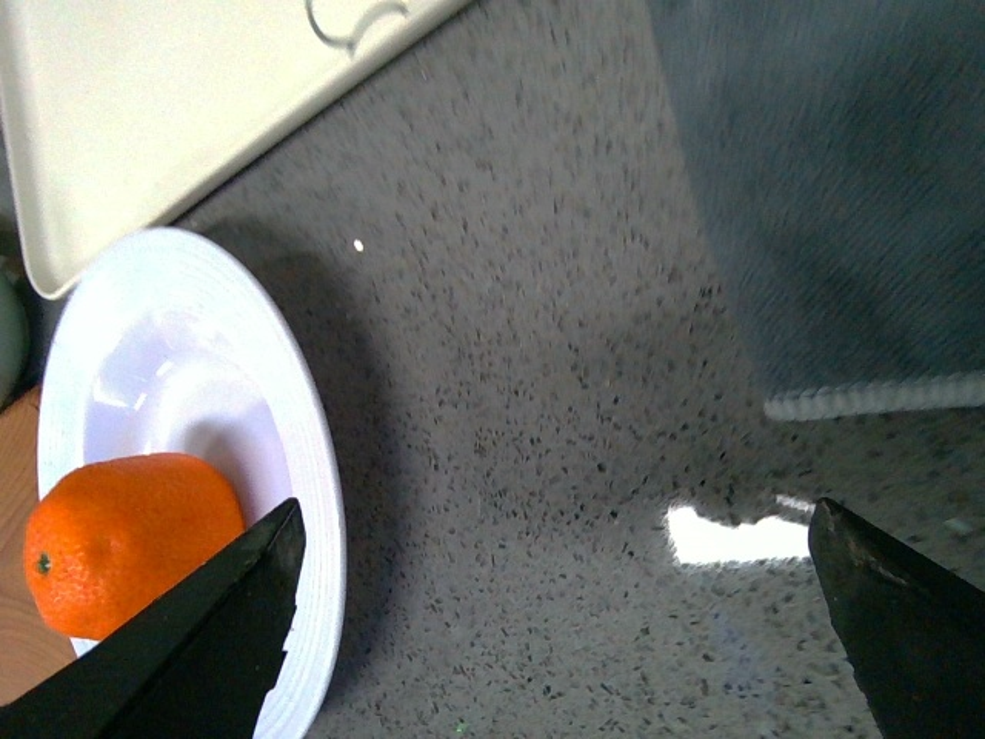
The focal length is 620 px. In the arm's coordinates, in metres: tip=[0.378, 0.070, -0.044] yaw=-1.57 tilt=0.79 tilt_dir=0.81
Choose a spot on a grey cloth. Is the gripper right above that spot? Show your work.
Grey cloth: at (833, 116)
Going straight down, the gripper lands at: (687, 464)
Gap right in the image ≈ 0.034 m
Gap up in the image ≈ 0.079 m
Image right, in the arm's axes = (cos(yaw), sin(yaw)) = (cos(-1.57), sin(-1.57)) = (0.001, -1.000)
Image up, in the arm's axes = (-sin(yaw), cos(yaw)) = (1.000, 0.001)
Move = gap right · image right + gap up · image up = 0.034 · (0.001, -1.000) + 0.079 · (1.000, 0.001) = (0.079, -0.034) m
Goal = tip + move = (0.378, 0.070) + (0.079, -0.034) = (0.457, 0.036) m
Length of the move = √(0.079² + (-0.034)²) = 0.086 m
Lined up (within 0.02 m)? 0.086 ≥ 0.02, so no
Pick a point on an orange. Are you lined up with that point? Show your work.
Orange: at (128, 524)
Going straight down, the gripper lands at: (687, 464)
Gap right in the image ≈ -0.177 m
Gap up in the image ≈ -0.034 m
Image right, in the arm's axes = (cos(yaw), sin(yaw)) = (cos(-1.57), sin(-1.57)) = (0.001, -1.000)
Image up, in the arm's axes = (-sin(yaw), cos(yaw)) = (1.000, 0.001)
Move = gap right · image right + gap up · image up = -0.177 · (0.001, -1.000) + (-0.034) · (1.000, 0.001) = (-0.034, 0.177) m
Goal = tip + move = (0.378, 0.070) + (-0.034, 0.177) = (0.344, 0.247) m
Length of the move = √((-0.034)² + 0.177²) = 0.180 m
Lined up (within 0.02 m)? 0.180 ≥ 0.02, so no
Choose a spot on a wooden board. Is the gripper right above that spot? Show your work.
Wooden board: at (36, 653)
Going straight down, the gripper lands at: (687, 464)
Gap right in the image ≈ -0.387 m
Gap up in the image ≈ -0.156 m
Image right, in the arm's axes = (cos(yaw), sin(yaw)) = (cos(-1.57), sin(-1.57)) = (0.001, -1.000)
Image up, in the arm's axes = (-sin(yaw), cos(yaw)) = (1.000, 0.001)
Move = gap right · image right + gap up · image up = -0.387 · (0.001, -1.000) + (-0.156) · (1.000, 0.001) = (-0.156, 0.387) m
Goal = tip + move = (0.378, 0.070) + (-0.156, 0.387) = (0.222, 0.457) m
Length of the move = √((-0.156)² + 0.387²) = 0.417 m
Lined up (within 0.02 m)? 0.417 ≥ 0.02, so no
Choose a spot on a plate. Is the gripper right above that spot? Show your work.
Plate: at (176, 357)
Going straight down, the gripper lands at: (687, 464)
Gap right in the image ≈ -0.226 m
Gap up in the image ≈ 0.026 m
Image right, in the arm's axes = (cos(yaw), sin(yaw)) = (cos(-1.57), sin(-1.57)) = (0.001, -1.000)
Image up, in the arm's axes = (-sin(yaw), cos(yaw)) = (1.000, 0.001)
Move = gap right · image right + gap up · image up = -0.226 · (0.001, -1.000) + 0.026 · (1.000, 0.001) = (0.026, 0.226) m
Goal = tip + move = (0.378, 0.070) + (0.026, 0.226) = (0.404, 0.296) m
Length of the move = √(0.026² + 0.226²) = 0.227 m
Lined up (within 0.02 m)? 0.227 ≥ 0.02, so no
